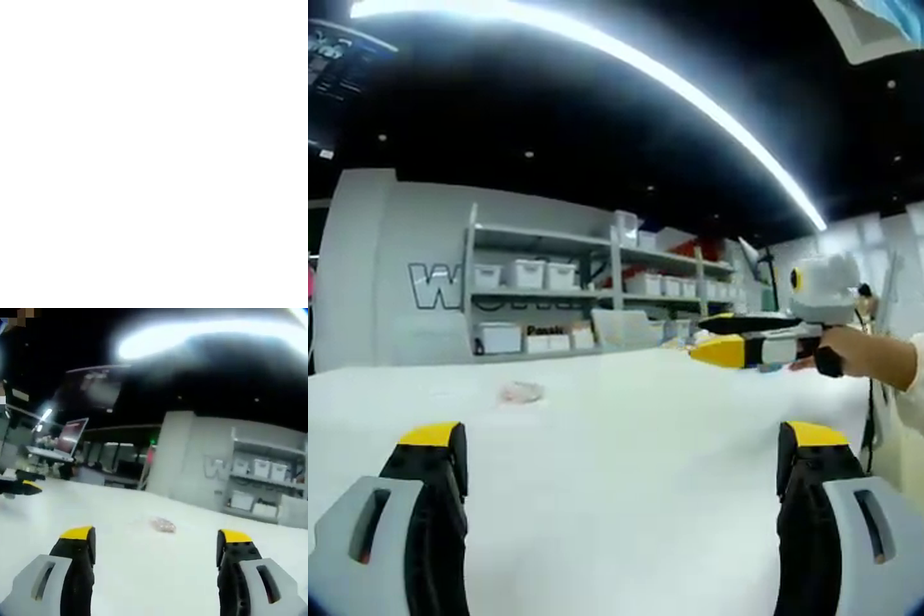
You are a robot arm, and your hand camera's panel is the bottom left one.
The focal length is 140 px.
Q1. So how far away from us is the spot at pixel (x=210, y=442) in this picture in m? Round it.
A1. 2.8

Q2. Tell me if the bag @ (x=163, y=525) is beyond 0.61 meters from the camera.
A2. No.

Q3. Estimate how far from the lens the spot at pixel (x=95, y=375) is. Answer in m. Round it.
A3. 0.7

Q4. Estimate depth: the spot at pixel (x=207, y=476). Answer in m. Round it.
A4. 2.7

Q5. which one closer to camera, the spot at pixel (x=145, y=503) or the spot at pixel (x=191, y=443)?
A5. spot at pixel (x=145, y=503)

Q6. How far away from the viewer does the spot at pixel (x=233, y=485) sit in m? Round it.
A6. 2.4

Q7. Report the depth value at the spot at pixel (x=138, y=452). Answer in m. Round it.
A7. 3.9

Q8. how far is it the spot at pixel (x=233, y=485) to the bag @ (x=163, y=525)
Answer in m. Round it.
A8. 2.5

